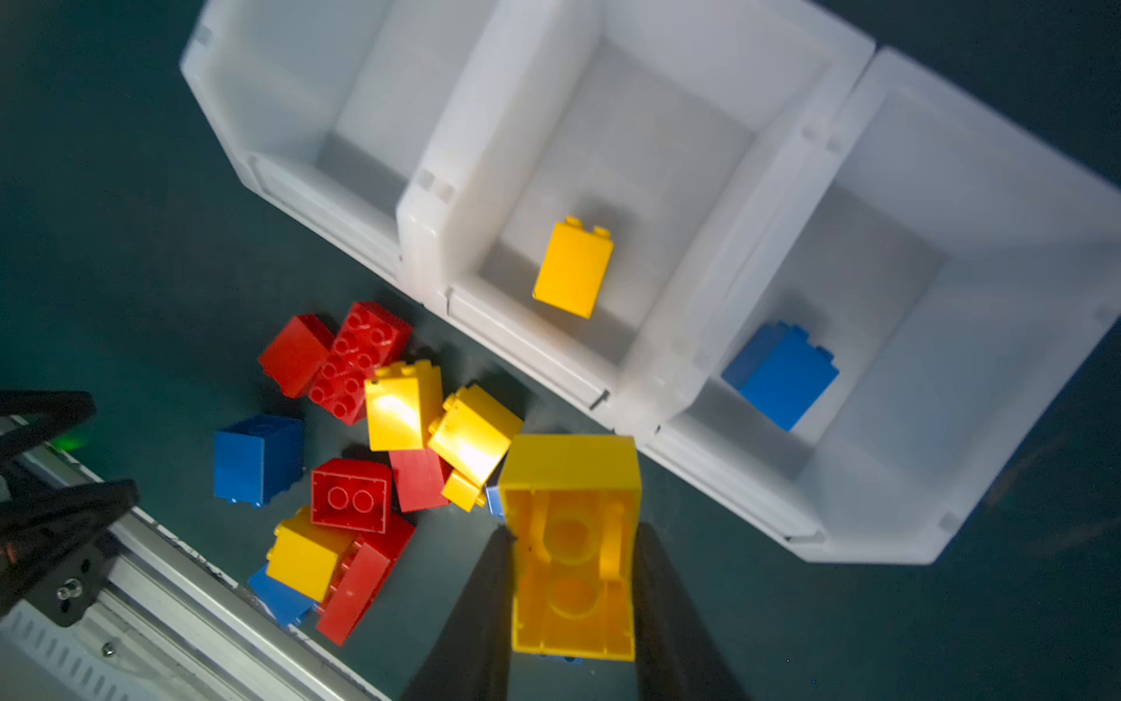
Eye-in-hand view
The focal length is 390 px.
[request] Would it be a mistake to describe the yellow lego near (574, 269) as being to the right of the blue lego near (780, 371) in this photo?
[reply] yes
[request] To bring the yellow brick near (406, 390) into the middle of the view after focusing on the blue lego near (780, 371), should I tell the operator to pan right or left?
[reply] left
